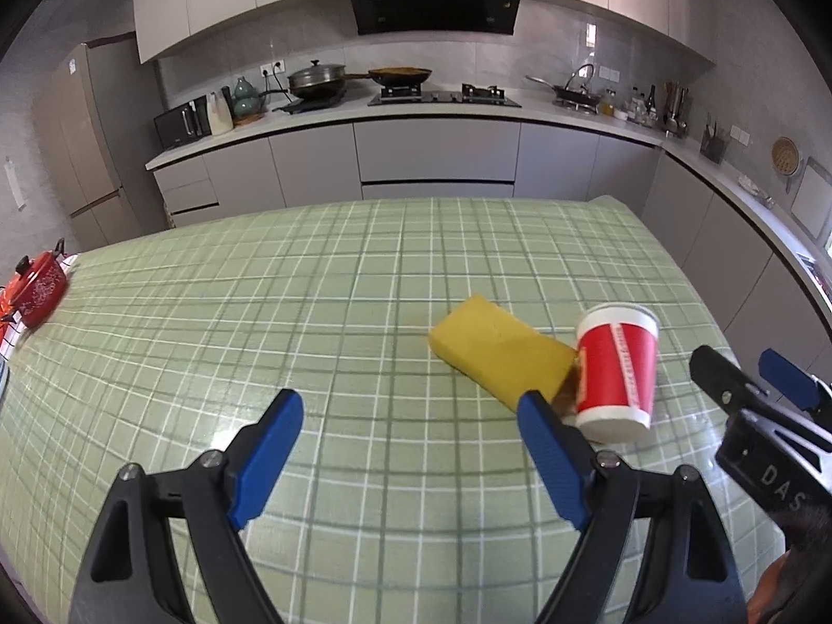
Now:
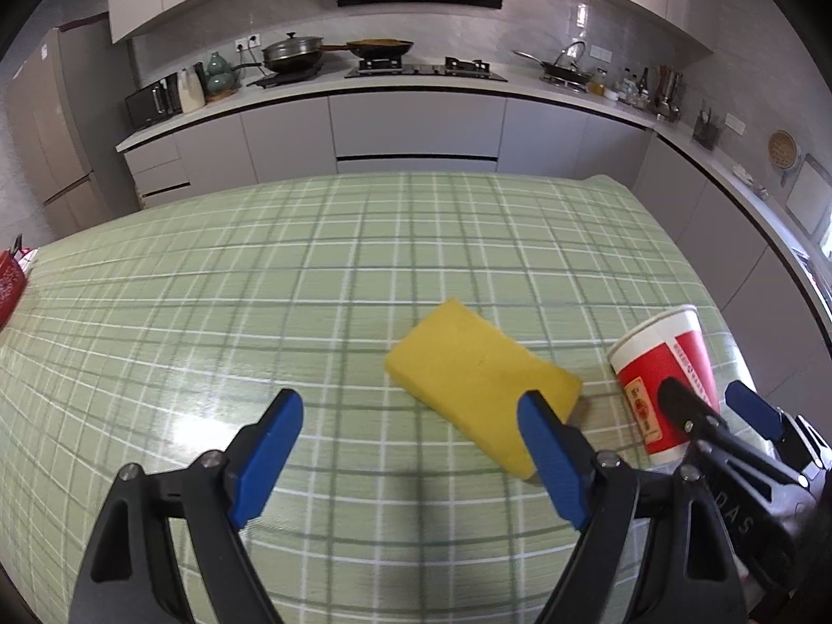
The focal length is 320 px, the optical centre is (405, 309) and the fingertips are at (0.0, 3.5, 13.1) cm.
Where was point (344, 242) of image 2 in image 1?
[389, 254]
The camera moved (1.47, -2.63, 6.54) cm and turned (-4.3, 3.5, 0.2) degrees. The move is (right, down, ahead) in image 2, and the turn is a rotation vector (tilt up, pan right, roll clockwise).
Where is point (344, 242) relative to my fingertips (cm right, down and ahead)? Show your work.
Match in image 1: (389, 254)
Lens distortion: small
Without the rotation = (389, 254) rotated by (4.3, -3.5, -0.2) degrees = (369, 229)
Shift in x = 369 - 344 = 25 px
Pixels from centre = 369 - 405 = -36 px
Depth = (focal length × move right - pixels from centre × move ahead) / shift = (320 × 1.47 - (-36) × 6.54) / 25 = (470.4 - (-235.44)) / 25 = 705.84 / 25 = 28.2 cm
Right of the camera ≈ -5.5 cm
Down from the camera ≈ -6.1 cm
Offset = (right, down, depth) - fingertips = (-5.5, -6.1, 28.2) - (0.0, 3.5, 13.1) = (-5.5, -9.6, 15.1) cm
Between the fingers? no
